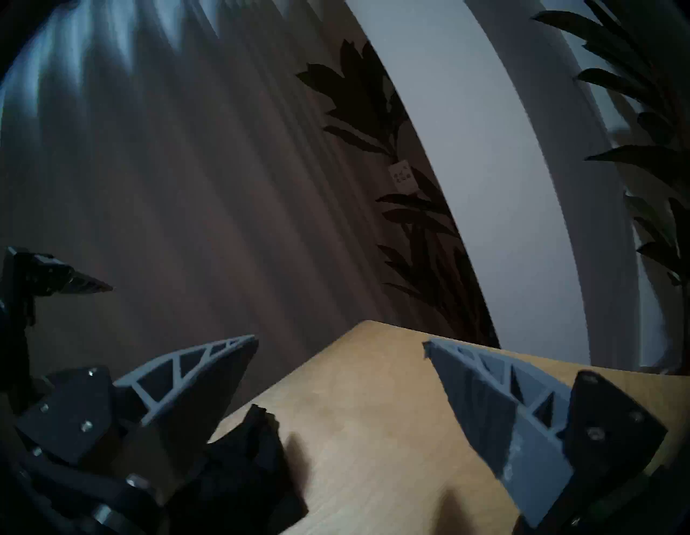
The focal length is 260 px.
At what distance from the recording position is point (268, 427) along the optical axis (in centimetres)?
34.6

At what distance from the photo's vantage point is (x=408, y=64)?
44.6 cm

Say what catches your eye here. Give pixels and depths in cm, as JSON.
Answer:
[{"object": "shirt", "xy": [254, 466], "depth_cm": 26.7}]

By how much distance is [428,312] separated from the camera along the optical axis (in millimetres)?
1307

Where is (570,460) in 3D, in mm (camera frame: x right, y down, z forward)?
(48, 41, 40)

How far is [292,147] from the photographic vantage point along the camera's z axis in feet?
3.491

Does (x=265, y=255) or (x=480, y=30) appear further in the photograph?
(x=265, y=255)

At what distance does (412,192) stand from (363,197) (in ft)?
0.968

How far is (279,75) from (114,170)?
0.773 meters

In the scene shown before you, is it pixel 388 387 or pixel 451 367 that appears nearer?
pixel 451 367

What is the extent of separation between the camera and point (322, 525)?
195mm

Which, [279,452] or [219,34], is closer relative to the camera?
[279,452]

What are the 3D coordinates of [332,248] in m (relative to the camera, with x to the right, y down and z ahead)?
(-0.036, -0.072, 1.111)

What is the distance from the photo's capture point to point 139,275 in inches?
32.08

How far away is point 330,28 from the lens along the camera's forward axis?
118.4 cm

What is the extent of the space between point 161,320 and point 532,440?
103.6 centimetres

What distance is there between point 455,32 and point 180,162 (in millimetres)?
931

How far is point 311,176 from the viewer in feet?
3.579
